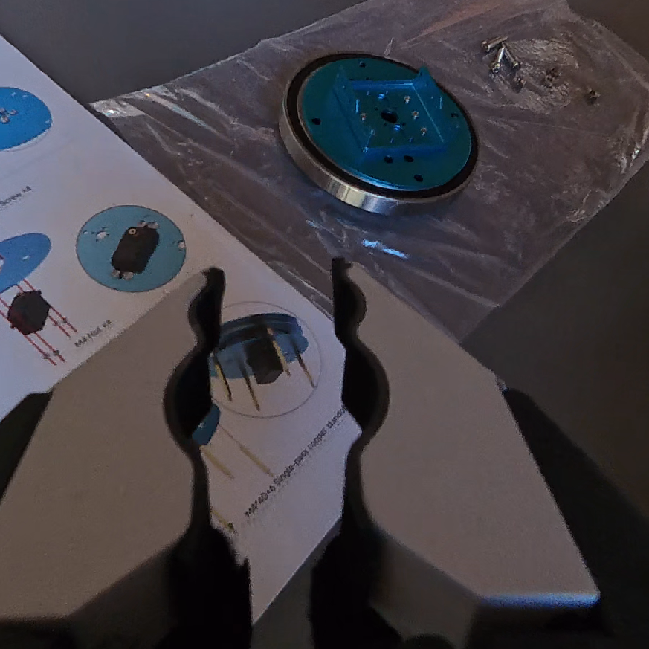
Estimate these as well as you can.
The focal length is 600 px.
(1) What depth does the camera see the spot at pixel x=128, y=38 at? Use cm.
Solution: 27.9
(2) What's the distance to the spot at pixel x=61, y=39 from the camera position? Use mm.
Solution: 267
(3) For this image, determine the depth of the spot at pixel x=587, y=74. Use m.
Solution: 0.372
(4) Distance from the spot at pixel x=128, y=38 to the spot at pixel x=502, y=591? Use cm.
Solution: 29.1
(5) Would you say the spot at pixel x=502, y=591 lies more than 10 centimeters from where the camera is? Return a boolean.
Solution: False
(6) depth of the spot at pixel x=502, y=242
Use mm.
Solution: 279
